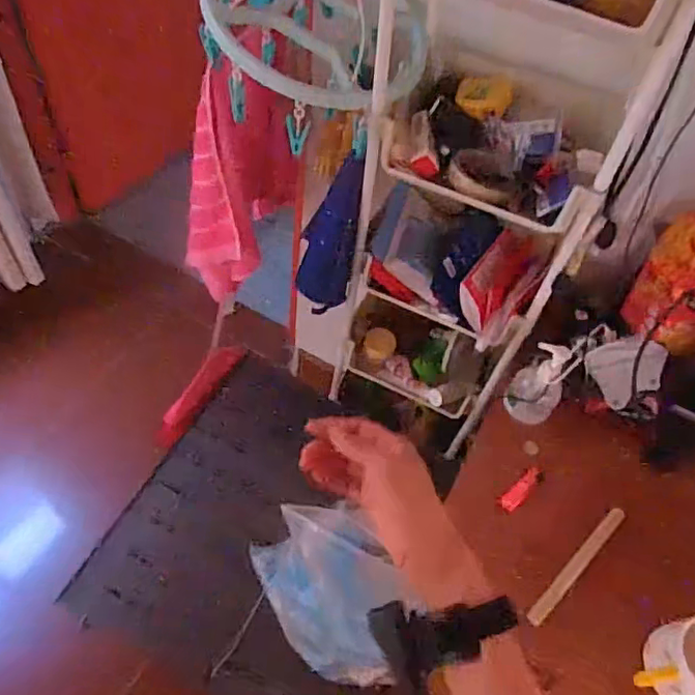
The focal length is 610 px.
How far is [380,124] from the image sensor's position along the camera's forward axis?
752 millimetres

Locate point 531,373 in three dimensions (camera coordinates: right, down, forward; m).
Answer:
(0.258, 0.036, 0.853)

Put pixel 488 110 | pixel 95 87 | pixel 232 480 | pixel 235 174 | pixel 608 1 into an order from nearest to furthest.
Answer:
pixel 608 1 → pixel 488 110 → pixel 235 174 → pixel 232 480 → pixel 95 87

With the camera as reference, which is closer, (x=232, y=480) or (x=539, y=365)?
(x=539, y=365)

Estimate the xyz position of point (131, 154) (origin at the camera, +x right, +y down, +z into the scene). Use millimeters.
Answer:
(-751, -668, 2079)

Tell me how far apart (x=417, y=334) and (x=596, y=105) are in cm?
49.6

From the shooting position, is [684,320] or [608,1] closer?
[608,1]

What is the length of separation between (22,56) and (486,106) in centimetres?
155.2

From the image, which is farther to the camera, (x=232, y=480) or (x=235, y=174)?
(x=232, y=480)

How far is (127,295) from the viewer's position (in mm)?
2208

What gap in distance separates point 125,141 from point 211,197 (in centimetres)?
132.3

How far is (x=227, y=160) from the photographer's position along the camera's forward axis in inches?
36.02

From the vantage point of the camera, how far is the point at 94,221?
2.106 metres

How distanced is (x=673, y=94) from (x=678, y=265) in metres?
0.251

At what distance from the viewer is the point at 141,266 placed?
2213mm

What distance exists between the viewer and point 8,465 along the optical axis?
198.1 centimetres

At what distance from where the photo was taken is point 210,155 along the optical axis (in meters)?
0.906

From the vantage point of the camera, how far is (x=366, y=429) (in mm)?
537

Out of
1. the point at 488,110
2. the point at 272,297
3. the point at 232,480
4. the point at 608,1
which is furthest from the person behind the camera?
the point at 272,297

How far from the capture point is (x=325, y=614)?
81.0cm

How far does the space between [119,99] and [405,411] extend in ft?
4.778

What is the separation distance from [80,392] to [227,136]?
1.450 meters

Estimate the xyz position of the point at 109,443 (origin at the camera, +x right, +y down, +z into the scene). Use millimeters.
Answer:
(-858, 347, 2162)
